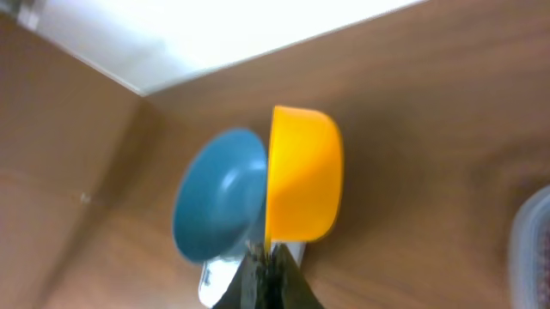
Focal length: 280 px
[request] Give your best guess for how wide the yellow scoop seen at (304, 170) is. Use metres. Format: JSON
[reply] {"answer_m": 0.026}
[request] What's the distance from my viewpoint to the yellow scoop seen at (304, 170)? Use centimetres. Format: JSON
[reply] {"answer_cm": 9.5}
